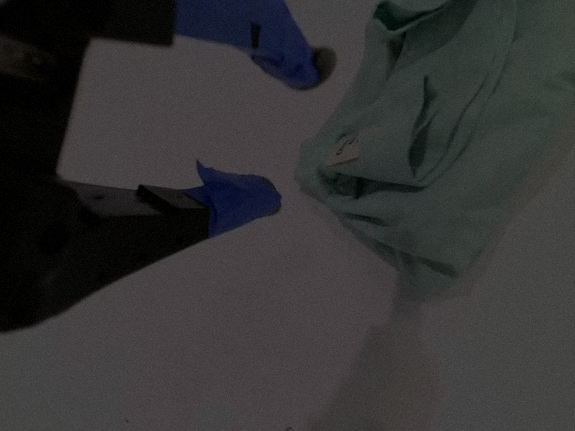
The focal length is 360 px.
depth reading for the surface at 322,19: 0.259 m
